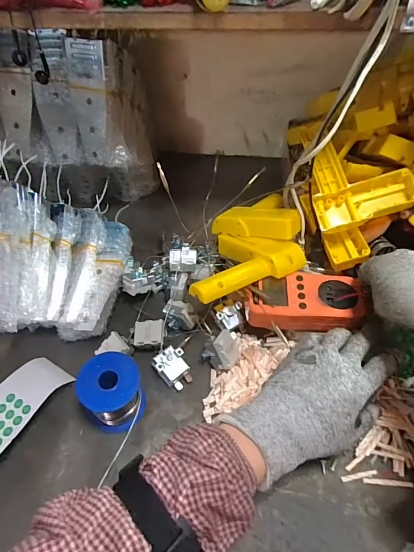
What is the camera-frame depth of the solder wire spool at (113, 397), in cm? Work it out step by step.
Edges: (109, 351), (109, 433)
True size parallel to the image plane ≈ 8.7 cm
Size in pixels = 433 − 351 = 82 px
Focal length ≈ 360 px
Distance from the camera = focal length × true size ÷ size in pixels = 360 × 8.7 ÷ 82 = 38.2 cm
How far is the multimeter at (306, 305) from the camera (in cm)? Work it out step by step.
Edges: (243, 301), (369, 301)
True size parallel to the image plane ≈ 14.7 cm
Size in pixels = 369 − 243 = 126 px
Distance from the camera = focal length × true size ÷ size in pixels = 360 × 14.7 ÷ 126 = 42.0 cm
